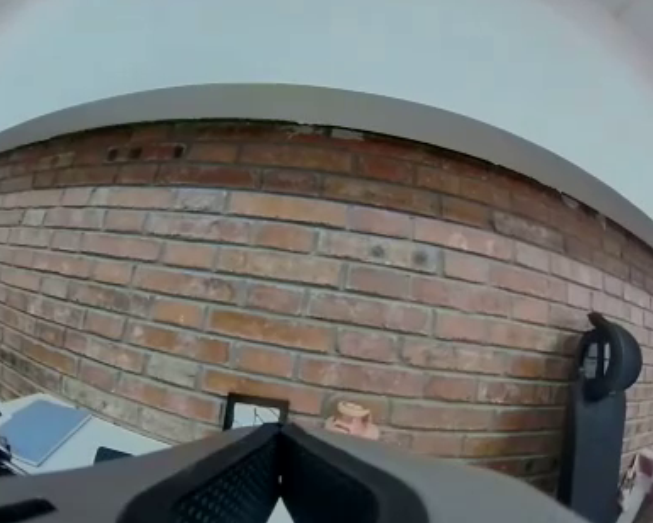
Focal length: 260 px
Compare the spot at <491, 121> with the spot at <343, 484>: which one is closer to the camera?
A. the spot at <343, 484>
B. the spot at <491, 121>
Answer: A
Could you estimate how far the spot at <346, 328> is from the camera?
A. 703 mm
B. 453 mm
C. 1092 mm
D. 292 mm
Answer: B
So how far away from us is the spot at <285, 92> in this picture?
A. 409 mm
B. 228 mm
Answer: A
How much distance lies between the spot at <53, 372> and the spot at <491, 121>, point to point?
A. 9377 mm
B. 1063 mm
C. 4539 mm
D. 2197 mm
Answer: B
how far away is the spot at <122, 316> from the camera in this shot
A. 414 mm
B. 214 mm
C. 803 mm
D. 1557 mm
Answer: A
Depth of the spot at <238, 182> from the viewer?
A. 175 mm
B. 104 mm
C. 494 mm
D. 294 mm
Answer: C
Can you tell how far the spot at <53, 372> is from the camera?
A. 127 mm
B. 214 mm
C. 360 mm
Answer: C
